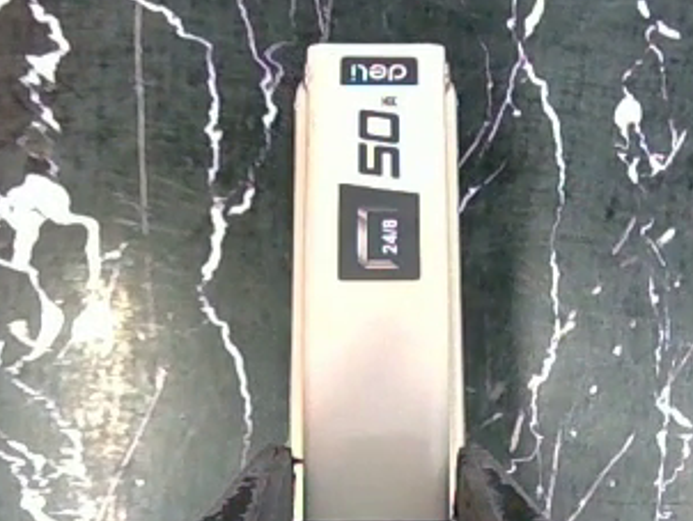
(1) Work out how far the spot at pixel x=230, y=262 is from the camera's viewpoint. Round it. Write numbers in words.
Solution: twenty-one centimetres
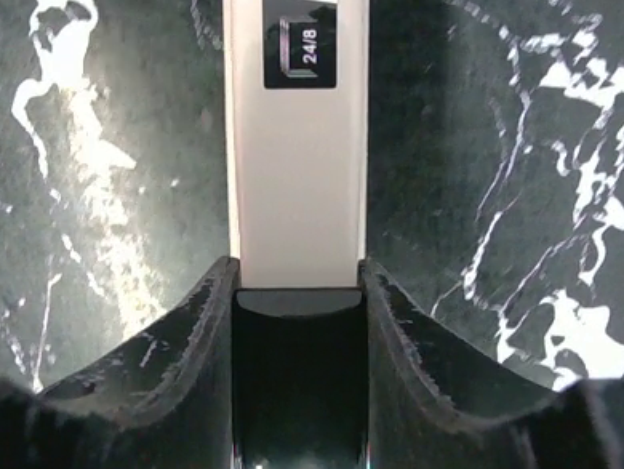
(2) Work out how far the spot at pixel x=133, y=66 is from the camera's viewpoint. Round it. Write numbers in words.
Solution: fifteen centimetres
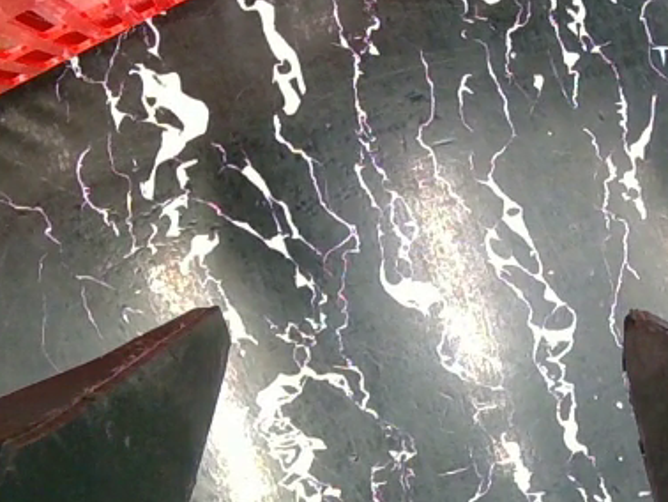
(3) Work out how far the spot at pixel x=467, y=126 is from the camera's viewpoint. Round it. Write numbers in words.
Solution: thirty-three centimetres
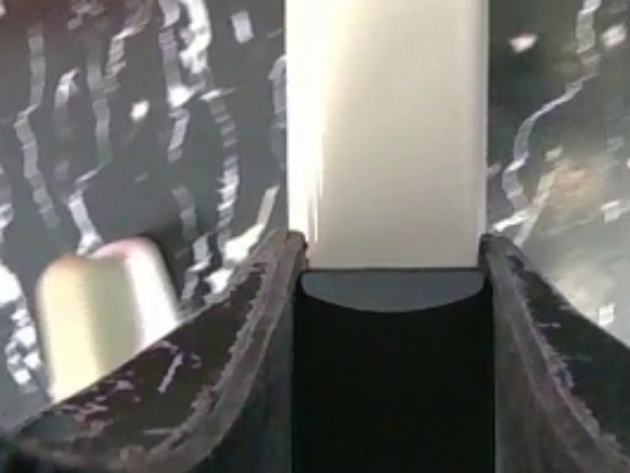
(4) Work out how far the spot at pixel x=50, y=159 is from the camera's viewpoint. Round it. Write numbers in words.
Solution: thirty-nine centimetres
